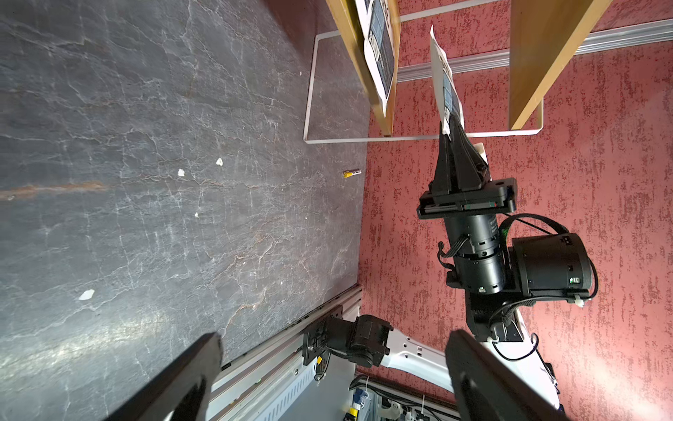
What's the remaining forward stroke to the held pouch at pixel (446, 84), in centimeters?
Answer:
22.9 centimeters
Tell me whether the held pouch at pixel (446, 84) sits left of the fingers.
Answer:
No
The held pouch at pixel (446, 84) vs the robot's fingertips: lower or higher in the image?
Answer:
Higher
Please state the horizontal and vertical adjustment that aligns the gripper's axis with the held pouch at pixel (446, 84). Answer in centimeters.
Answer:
12.4 centimeters right and 8.5 centimeters up
